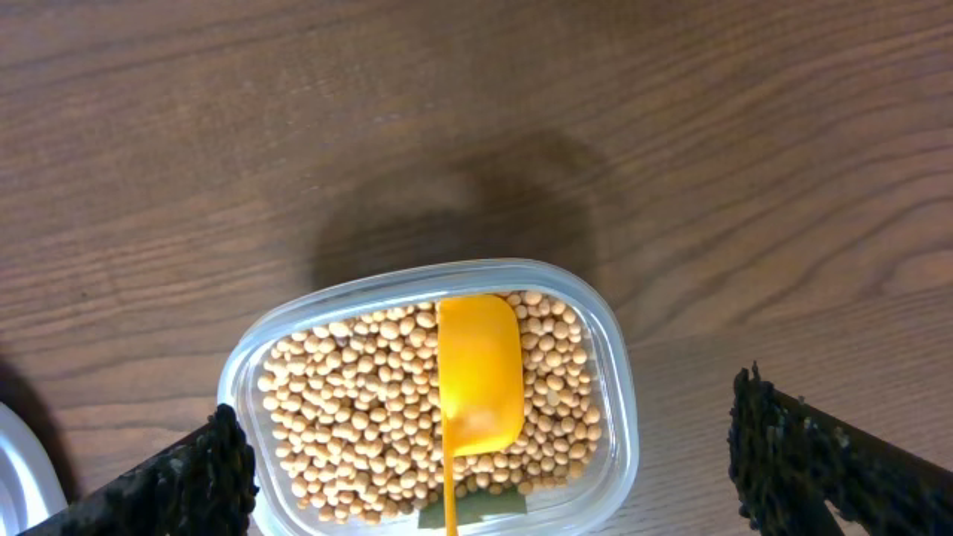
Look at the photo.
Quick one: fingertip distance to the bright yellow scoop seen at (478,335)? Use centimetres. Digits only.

9.7

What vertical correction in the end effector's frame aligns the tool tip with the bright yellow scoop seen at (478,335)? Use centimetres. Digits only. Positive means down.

3.3

